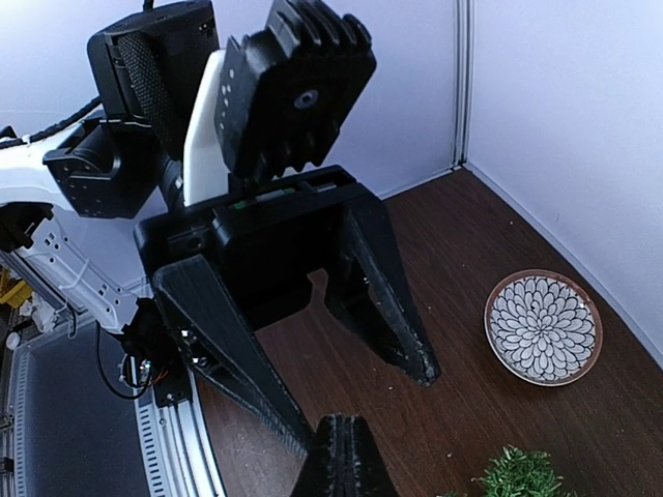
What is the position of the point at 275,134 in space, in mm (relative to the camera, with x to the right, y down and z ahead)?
(-18, -32, 97)

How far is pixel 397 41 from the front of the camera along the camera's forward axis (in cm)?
57.6

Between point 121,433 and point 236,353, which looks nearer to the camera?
point 236,353

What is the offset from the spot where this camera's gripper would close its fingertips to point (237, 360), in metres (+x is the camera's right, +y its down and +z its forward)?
(-0.032, -0.019, 0.011)

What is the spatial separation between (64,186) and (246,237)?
0.17 m

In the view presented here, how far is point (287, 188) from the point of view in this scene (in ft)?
0.48

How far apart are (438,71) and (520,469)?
0.70 metres

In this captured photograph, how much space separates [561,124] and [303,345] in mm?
585

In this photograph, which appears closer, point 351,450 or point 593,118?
point 351,450

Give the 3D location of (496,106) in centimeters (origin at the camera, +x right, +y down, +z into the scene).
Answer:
(33.2, -29.1, 64.0)

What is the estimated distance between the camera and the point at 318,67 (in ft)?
0.26

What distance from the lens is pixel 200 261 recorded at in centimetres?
11.2

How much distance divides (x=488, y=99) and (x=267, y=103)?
0.72m

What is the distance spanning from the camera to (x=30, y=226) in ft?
1.02

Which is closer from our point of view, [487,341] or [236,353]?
[236,353]

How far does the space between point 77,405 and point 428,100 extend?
95.5 cm

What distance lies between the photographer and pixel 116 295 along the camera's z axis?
0.43 meters

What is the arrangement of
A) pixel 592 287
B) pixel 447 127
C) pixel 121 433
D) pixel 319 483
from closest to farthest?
pixel 319 483
pixel 121 433
pixel 592 287
pixel 447 127

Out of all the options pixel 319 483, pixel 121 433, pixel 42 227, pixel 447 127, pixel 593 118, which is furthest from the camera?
pixel 447 127

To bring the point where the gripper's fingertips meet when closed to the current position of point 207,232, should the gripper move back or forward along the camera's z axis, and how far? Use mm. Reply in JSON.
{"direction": "forward", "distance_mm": 39}

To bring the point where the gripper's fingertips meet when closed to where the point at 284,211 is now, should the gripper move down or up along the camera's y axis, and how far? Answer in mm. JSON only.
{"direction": "up", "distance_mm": 68}

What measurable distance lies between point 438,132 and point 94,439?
0.95m

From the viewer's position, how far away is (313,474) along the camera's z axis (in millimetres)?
64

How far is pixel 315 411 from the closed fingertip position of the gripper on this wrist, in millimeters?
430

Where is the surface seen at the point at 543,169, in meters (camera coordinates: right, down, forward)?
(0.402, -0.149, 0.593)

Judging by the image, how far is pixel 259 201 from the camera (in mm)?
138

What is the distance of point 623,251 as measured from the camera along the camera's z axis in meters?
0.47
